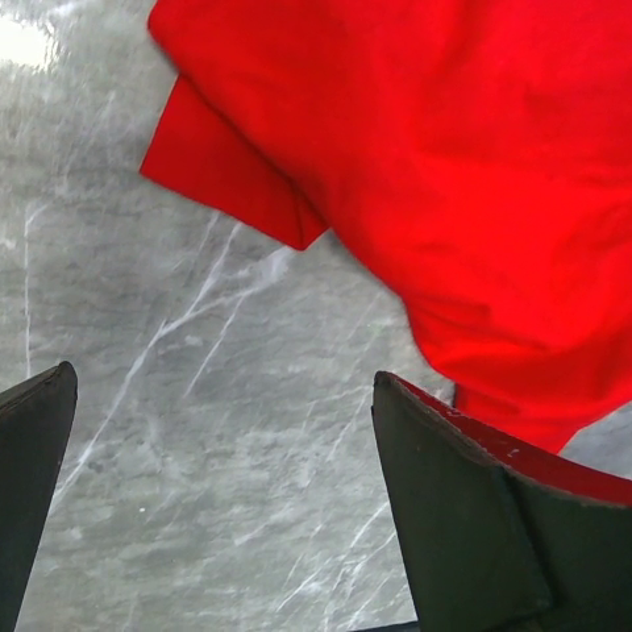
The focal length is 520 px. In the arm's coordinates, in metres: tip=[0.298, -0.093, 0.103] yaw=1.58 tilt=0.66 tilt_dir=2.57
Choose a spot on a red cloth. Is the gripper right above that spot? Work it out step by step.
Red cloth: at (477, 144)
Going straight down, the gripper lands at: (151, 293)
Error right in the image ≈ 0.150 m
Error up in the image ≈ 0.065 m
Image right, in the arm's axes = (cos(yaw), sin(yaw)) = (cos(1.58), sin(1.58)) = (-0.009, 1.000)
Image up, in the arm's axes = (-sin(yaw), cos(yaw)) = (-1.000, -0.009)
Move = error right × image right + error up × image up = 0.150 × (-0.009, 1.000) + 0.065 × (-1.000, -0.009) = (-0.066, 0.149) m
Target = tip + move = (0.298, -0.093) + (-0.066, 0.149) = (0.232, 0.056) m
Length of the move = √((-0.066)² + 0.149²) = 0.163 m
Lined up (within 0.02 m)? 0.163 ≥ 0.02, so no
